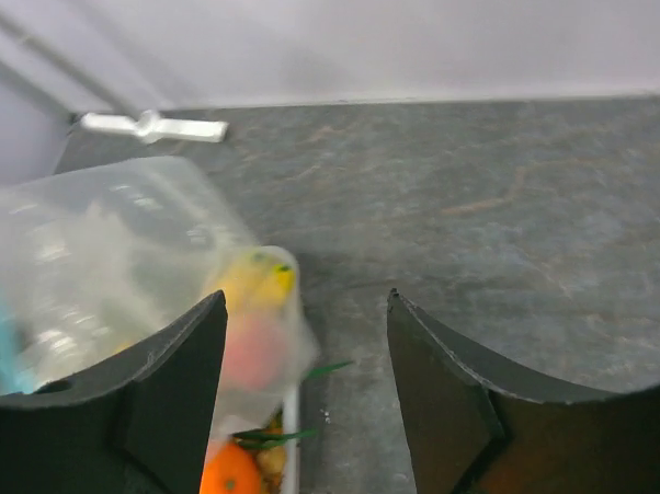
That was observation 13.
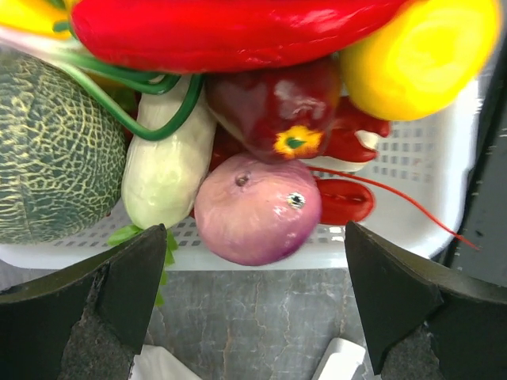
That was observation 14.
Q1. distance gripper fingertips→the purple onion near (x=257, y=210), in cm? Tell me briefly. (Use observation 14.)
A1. Roughly 1.9 cm.

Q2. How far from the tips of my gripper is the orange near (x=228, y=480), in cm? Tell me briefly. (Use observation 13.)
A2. Around 25.2 cm to the orange near (x=228, y=480).

